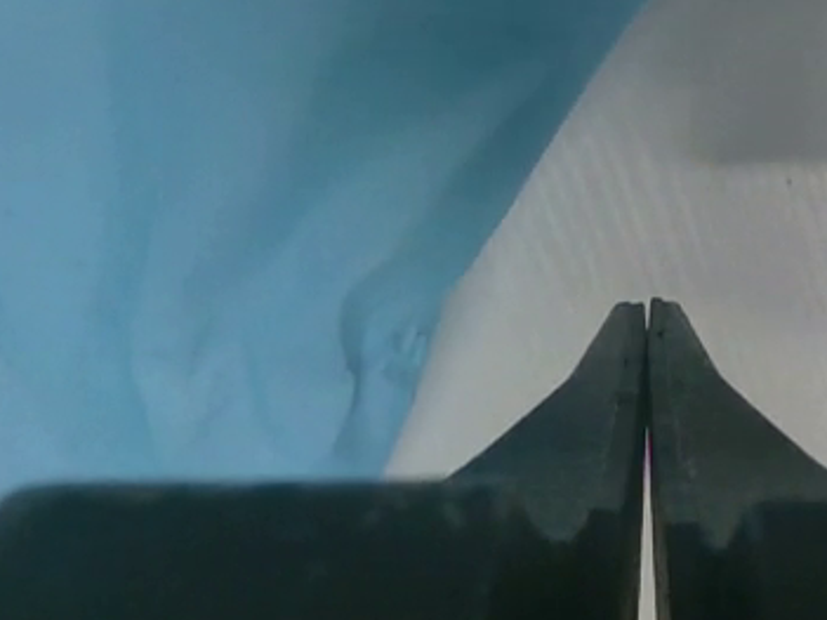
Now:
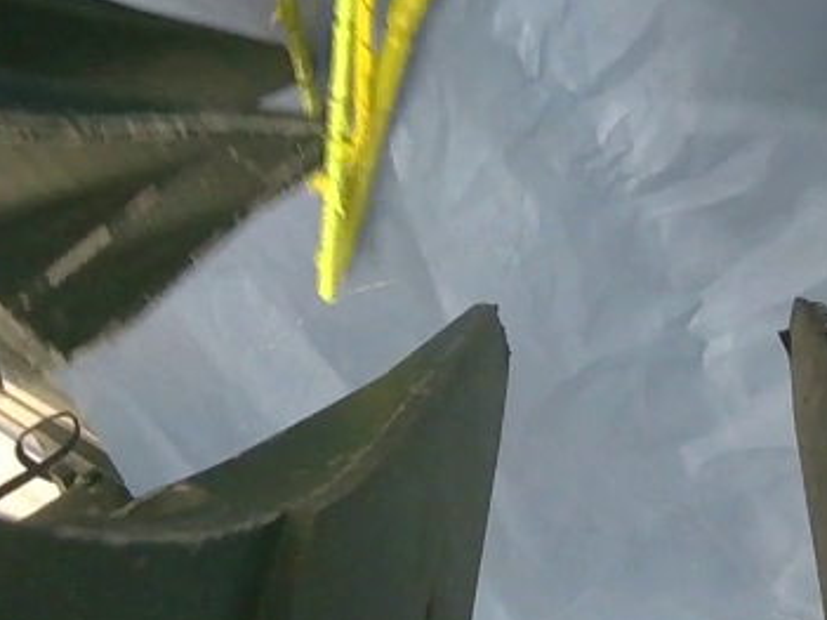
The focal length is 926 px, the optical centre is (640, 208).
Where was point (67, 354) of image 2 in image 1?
out of view
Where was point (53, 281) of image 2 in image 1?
out of view
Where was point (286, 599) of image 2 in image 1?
on the gripper
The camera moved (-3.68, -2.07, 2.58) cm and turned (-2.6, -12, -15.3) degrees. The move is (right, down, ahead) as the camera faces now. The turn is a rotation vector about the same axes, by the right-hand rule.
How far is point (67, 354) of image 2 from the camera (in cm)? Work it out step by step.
Same point in image 1: out of view, so can't triangulate
Depth by eye ≈ 20.3 cm
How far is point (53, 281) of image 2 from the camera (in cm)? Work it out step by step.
Same point in image 1: out of view, so can't triangulate
Depth by eye ≈ 19.6 cm
